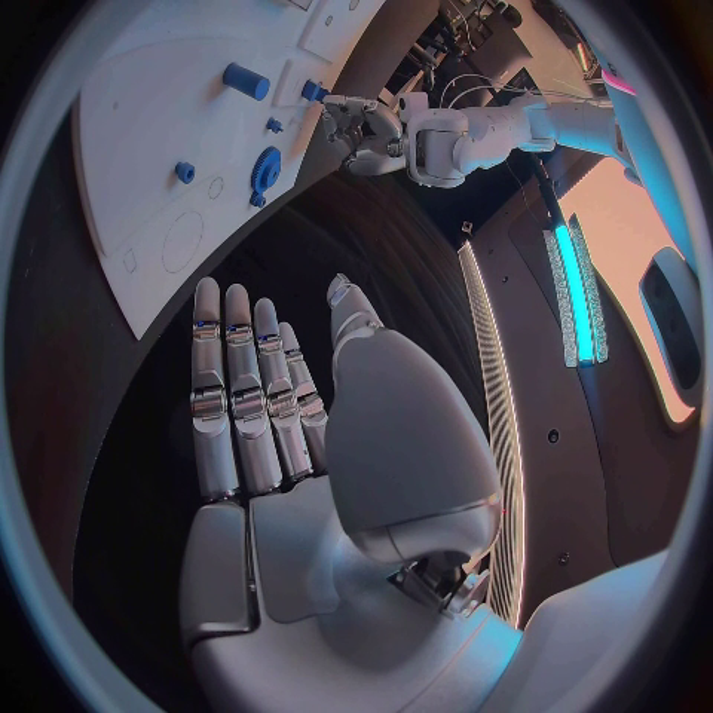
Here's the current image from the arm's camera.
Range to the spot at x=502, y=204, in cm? About 203.6 centimeters from the camera.
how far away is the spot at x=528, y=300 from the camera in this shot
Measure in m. I'd say 1.270 meters.
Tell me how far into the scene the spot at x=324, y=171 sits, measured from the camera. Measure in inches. It's roughly 20.7 inches from the lens.
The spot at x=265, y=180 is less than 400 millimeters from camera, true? yes
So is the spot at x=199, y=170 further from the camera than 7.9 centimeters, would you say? yes
